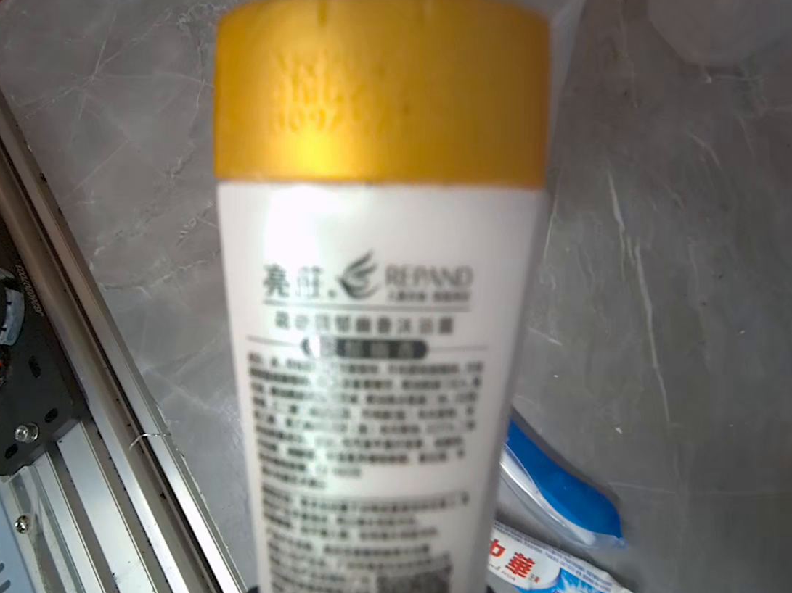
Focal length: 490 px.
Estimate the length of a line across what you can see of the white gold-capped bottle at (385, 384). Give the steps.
Actual span ≈ 3.4 cm
Edges: (237, 384), (512, 384)
Apparent span = 512 - 237 = 275 px
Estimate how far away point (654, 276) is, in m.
0.242
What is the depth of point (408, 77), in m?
0.050
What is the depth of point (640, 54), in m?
0.265
